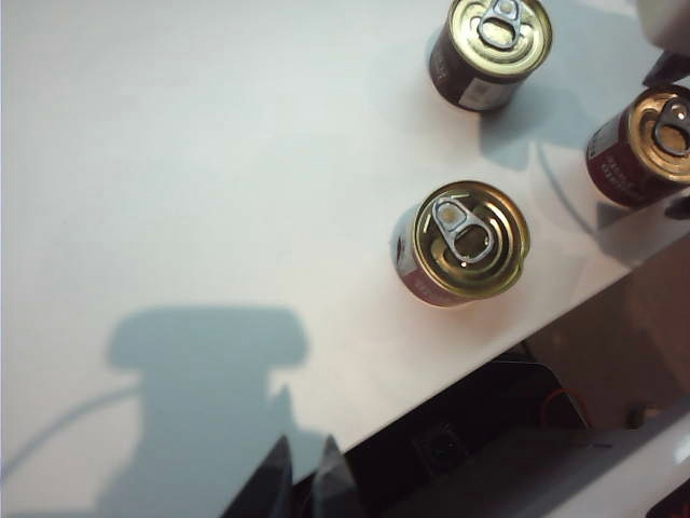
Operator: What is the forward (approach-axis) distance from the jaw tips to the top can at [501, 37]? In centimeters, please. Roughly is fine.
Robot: ~20 cm.
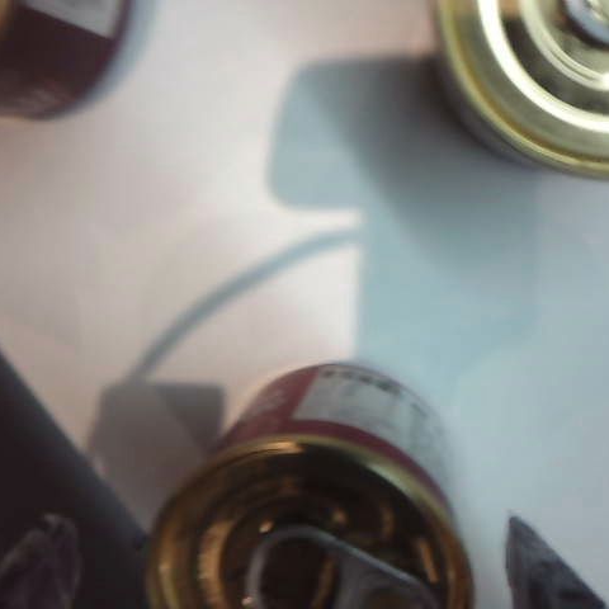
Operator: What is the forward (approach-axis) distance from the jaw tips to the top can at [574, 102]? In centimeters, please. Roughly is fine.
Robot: ~2 cm.
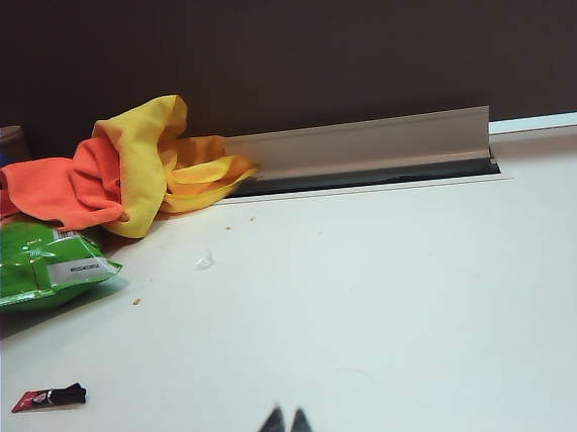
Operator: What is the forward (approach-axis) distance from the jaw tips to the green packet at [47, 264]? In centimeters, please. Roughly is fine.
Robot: ~29 cm.
